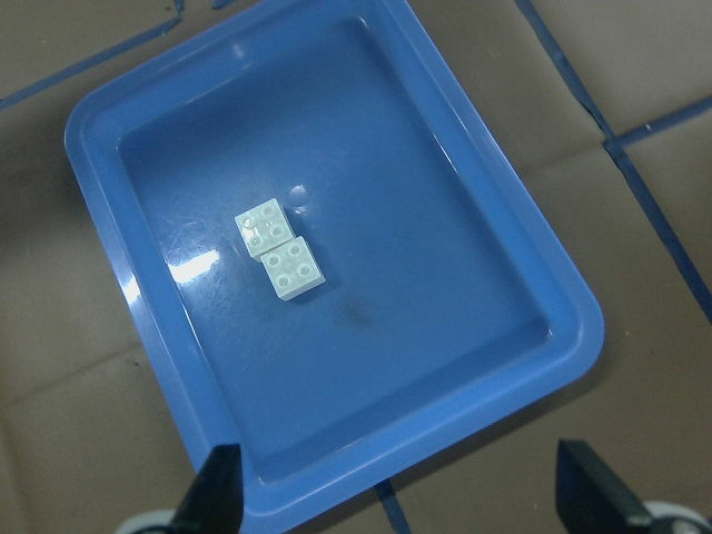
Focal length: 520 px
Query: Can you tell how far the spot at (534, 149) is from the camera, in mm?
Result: 362 mm.
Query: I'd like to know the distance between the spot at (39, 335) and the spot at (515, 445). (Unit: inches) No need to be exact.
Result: 14 in.
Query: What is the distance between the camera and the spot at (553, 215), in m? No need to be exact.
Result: 0.35 m.
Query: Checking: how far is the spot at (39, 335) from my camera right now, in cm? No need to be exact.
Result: 38 cm.
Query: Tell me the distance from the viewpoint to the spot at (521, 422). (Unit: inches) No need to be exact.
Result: 13 in.
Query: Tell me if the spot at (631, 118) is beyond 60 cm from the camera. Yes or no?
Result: No.
